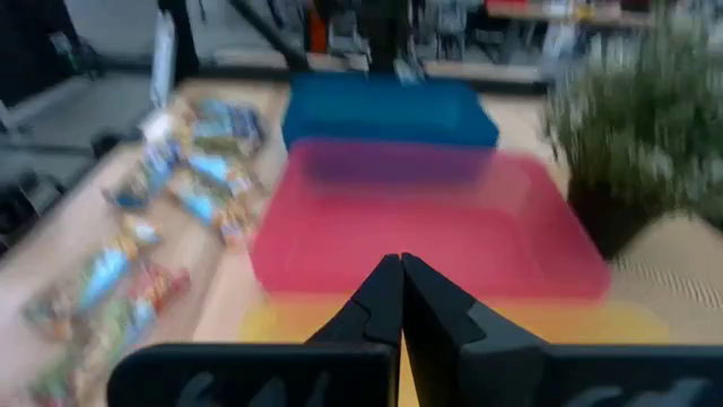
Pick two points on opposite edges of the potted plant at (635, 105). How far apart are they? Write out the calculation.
Physical size ≈ 13.5 cm
Opposite edges: (611, 41), (674, 211)
Size in the image = √((674 - 611)² + (211 - 41)²) = 181 px
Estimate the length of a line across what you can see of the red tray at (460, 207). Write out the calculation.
Physical size ≈ 26.0 cm
Opposite edges: (265, 214), (577, 222)
Size in the image = √((577 - 265)² + (222 - 214)²) = 312 px
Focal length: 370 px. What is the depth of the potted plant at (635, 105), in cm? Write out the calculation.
Distance from the camera = focal length · physical size / size in the image = 370 · 13.5 / 181 = 27.6 cm
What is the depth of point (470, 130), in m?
0.506
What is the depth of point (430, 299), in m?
0.075
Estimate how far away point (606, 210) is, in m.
0.319
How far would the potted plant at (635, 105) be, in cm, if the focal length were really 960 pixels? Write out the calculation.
Distance from the camera = focal length · physical size / size in the image = 960 · 13.5 / 181 = 71.6 cm
